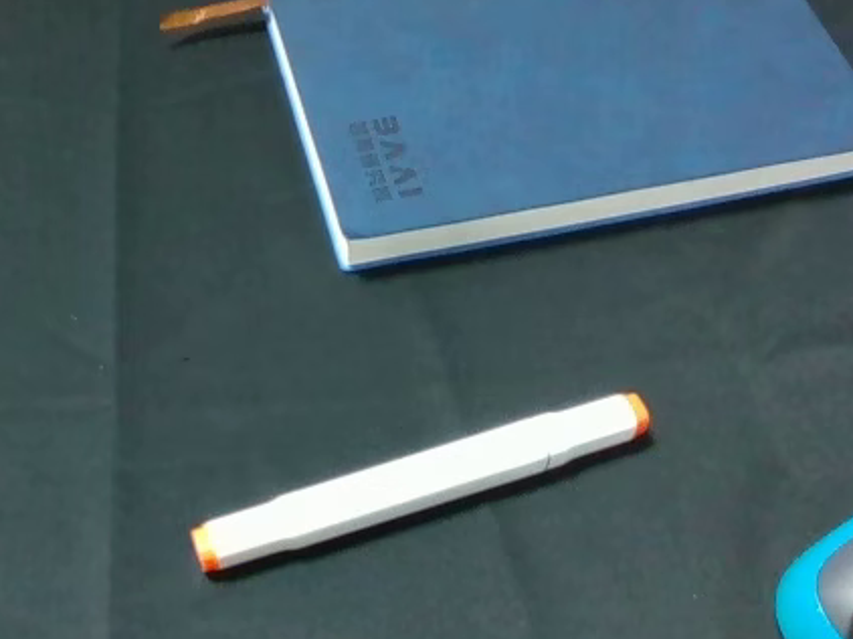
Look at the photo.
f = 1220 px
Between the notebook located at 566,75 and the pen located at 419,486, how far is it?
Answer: 0.188 m
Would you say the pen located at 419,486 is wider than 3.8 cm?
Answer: no
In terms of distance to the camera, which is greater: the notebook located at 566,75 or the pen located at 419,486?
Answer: the notebook
